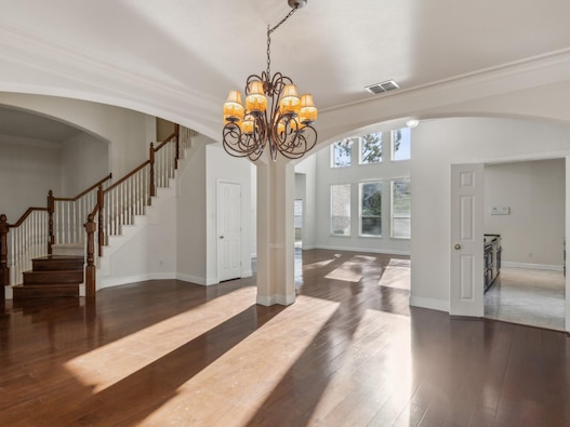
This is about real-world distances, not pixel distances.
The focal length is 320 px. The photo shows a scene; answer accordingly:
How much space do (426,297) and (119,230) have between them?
6.00 metres

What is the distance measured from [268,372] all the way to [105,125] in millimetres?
6550

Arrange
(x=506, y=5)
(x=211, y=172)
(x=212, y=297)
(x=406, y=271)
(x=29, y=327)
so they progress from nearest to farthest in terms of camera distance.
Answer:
1. (x=506, y=5)
2. (x=29, y=327)
3. (x=212, y=297)
4. (x=211, y=172)
5. (x=406, y=271)

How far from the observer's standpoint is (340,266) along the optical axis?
8799 mm

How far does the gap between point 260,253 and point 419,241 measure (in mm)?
2555

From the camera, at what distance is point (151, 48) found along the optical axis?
9.55ft

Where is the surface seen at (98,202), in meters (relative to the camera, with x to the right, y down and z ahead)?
(-3.63, -0.21, 6.06)

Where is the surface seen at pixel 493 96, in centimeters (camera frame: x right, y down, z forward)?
(224, -126, 351)

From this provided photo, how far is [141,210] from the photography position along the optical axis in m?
6.89

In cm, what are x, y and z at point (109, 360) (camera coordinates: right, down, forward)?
(-178, 150, 315)

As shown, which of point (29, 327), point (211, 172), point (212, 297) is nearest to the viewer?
point (29, 327)

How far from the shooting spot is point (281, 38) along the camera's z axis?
2777 mm

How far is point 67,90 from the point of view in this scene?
2.99 meters

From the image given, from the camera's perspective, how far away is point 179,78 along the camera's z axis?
11.7 ft

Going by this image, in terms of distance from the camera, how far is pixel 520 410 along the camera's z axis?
2443mm

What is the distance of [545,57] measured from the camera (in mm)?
3132

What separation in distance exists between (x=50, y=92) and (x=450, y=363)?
4686 millimetres

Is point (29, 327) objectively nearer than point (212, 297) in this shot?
Yes

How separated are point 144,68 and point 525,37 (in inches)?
142

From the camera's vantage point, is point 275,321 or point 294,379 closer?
point 294,379

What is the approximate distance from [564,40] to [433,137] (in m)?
2.21

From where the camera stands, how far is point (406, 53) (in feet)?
10.0
